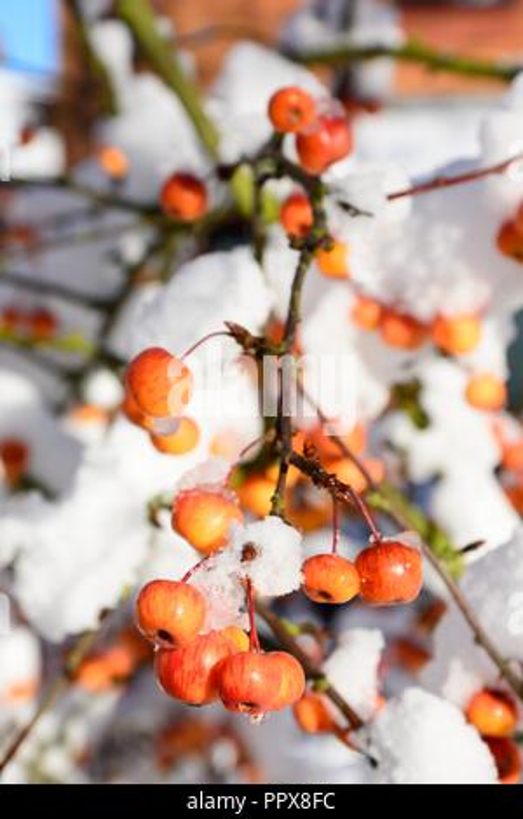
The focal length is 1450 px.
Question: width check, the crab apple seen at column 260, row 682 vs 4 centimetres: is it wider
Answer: no

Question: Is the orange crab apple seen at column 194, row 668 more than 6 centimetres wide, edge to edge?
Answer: no

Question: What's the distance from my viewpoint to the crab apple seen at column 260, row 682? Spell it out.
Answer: forty-two centimetres

